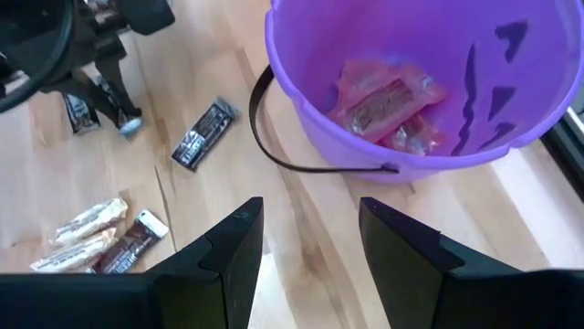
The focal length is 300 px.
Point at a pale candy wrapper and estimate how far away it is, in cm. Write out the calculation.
Position in the image: (98, 217)
Edges: (49, 243), (125, 203)
Span in pixels = √((125 - 49)² + (243 - 203)²) = 86 px
Real span ≈ 8.2 cm
Depth = focal length · real span / span in pixels = 300 · 8.2 / 86 = 28.6 cm
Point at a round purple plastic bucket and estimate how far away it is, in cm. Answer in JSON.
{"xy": [495, 48], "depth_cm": 22.1}
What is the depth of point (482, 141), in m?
0.20
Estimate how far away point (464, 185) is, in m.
0.27
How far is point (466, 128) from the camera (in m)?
0.25
